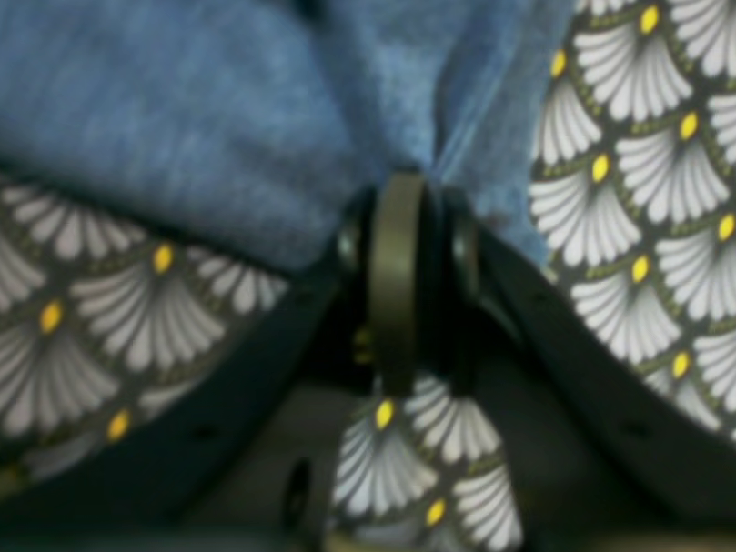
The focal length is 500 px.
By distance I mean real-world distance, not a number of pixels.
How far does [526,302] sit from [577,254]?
0.05 metres

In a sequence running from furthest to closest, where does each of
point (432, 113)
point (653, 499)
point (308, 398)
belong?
point (432, 113) → point (308, 398) → point (653, 499)

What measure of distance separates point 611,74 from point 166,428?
0.12 m

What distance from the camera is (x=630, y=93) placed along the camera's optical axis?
0.370 ft

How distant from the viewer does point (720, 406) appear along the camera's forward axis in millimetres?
124

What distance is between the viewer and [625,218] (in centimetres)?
11.7

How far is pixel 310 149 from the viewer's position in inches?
4.47

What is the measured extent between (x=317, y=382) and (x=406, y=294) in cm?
2.3

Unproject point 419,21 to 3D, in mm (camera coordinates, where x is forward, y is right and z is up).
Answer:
(109, 12, 57)

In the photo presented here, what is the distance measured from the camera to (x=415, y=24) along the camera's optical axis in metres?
0.11

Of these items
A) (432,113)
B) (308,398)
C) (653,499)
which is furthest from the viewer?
(432,113)

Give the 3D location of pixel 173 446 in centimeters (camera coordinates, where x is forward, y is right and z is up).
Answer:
(5.9, -2.1, -1.9)

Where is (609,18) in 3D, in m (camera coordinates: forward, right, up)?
(0.111, 0.058, 0.061)

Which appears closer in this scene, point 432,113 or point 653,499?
point 653,499

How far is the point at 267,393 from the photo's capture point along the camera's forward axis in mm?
66

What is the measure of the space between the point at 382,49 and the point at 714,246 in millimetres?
96

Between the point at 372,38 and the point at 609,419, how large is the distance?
0.09 meters

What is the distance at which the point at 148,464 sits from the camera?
5.6 centimetres

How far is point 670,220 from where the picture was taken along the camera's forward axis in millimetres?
117

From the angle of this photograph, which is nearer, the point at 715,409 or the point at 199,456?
the point at 199,456

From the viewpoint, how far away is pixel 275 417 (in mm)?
64
